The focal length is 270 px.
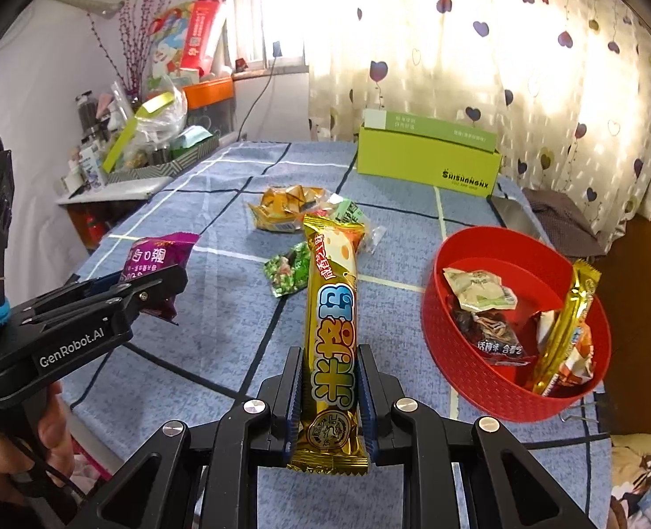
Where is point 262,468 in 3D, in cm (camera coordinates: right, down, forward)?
(-4.4, 14.1, 14.6)

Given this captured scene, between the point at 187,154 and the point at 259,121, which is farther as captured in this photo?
the point at 259,121

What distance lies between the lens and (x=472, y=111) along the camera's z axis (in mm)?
578

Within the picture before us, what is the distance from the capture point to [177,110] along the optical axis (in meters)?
0.554

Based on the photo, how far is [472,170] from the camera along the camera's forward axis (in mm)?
421

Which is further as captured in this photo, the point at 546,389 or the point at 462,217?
the point at 462,217

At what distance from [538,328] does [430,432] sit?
0.182 metres

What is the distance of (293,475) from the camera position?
14.3cm

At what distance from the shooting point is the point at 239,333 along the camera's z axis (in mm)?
236

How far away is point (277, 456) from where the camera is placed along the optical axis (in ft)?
0.197

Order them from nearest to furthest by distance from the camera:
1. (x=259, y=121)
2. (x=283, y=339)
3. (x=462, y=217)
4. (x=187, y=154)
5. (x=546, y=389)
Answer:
(x=546, y=389)
(x=283, y=339)
(x=462, y=217)
(x=187, y=154)
(x=259, y=121)

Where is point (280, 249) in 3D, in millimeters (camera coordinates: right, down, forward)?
(-54, -19, 324)

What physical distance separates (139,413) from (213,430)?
179mm

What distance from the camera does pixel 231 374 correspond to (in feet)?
0.668

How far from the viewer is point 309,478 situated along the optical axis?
0.141 metres

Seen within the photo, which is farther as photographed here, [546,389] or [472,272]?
[472,272]

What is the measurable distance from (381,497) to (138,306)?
187 mm

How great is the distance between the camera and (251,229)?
0.359 metres

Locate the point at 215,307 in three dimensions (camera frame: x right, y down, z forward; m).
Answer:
(-0.113, 0.042, 0.258)

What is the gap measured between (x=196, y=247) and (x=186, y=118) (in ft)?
1.718

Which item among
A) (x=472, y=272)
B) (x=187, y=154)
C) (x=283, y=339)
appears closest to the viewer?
(x=283, y=339)

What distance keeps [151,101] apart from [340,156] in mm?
516

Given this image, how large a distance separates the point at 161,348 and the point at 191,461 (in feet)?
0.677
